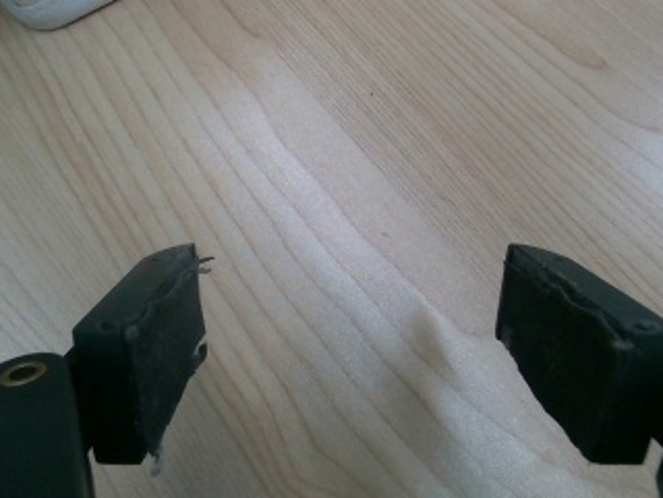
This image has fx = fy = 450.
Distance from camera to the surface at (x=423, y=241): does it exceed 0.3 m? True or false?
False
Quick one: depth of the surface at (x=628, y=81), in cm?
Around 17.3 cm
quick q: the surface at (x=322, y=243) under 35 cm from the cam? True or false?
True
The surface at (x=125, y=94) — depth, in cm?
Around 15.6 cm
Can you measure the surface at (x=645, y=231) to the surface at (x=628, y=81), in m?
Around 0.060 m
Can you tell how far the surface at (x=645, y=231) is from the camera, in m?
Around 0.154 m
